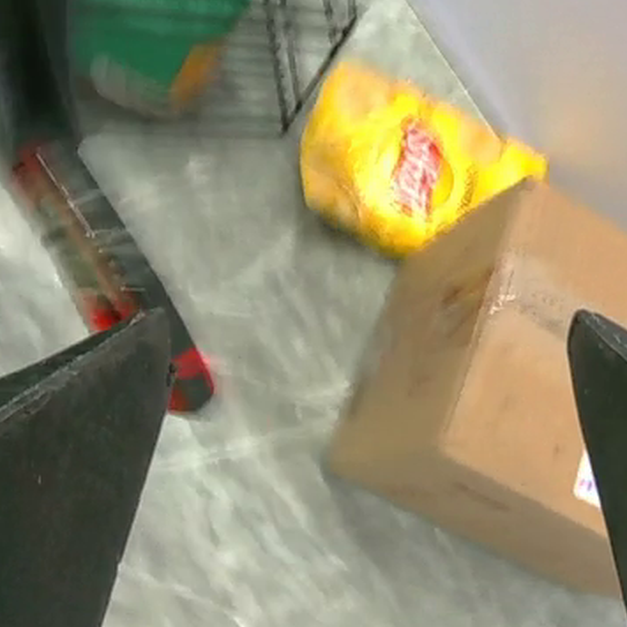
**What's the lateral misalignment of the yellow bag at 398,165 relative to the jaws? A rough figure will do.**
Centering the tool tip on the yellow bag at 398,165 calls for a sideways translation of 7 mm to the right.

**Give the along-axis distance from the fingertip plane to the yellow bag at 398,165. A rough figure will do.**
Only counting the approach direction, the yellow bag at 398,165 is forward of the fingertip plane by 339 mm.

